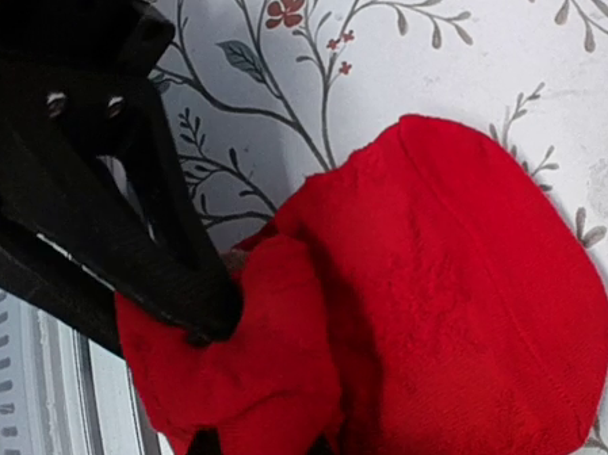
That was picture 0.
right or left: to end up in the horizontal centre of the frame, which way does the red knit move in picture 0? left
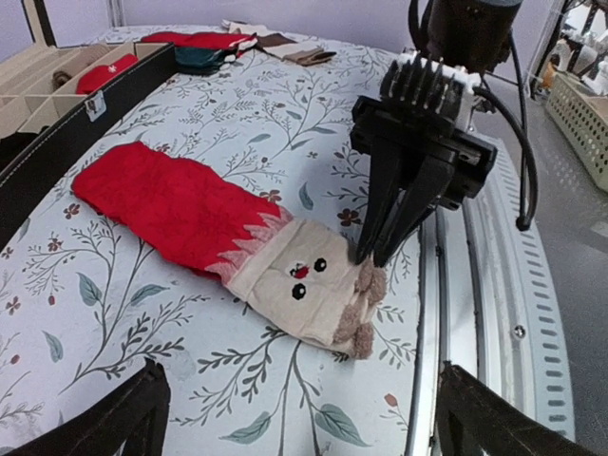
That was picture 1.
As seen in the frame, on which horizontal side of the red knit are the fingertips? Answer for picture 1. right
